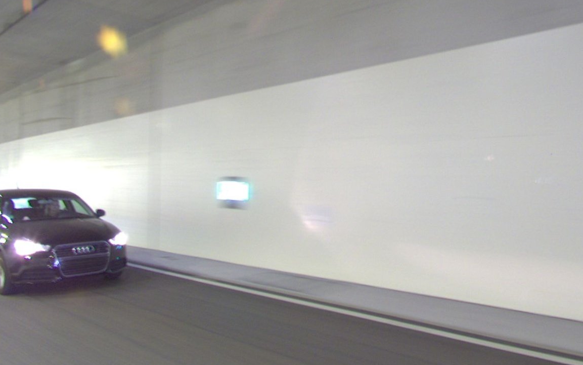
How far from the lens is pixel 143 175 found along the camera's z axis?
38.2 feet

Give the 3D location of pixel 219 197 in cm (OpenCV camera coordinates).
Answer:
(-135, 27, 952)

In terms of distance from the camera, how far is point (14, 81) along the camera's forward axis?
1700cm

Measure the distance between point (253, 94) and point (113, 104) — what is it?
17.9ft

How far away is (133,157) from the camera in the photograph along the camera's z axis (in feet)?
39.2

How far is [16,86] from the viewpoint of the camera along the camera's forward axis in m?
17.8

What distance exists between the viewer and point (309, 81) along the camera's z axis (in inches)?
310

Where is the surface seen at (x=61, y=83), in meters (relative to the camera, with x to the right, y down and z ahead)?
(-6.92, -2.90, 15.54)

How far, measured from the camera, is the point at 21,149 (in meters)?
18.1

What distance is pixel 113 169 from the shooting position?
12811 mm

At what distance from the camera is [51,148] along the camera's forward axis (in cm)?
1590

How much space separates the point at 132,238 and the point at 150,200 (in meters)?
1.18

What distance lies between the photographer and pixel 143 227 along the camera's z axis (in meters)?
11.6

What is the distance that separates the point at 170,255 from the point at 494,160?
23.6 feet

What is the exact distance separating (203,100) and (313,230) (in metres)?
3.81

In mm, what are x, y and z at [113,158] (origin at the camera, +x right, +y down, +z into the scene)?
(-4441, -592, 12799)
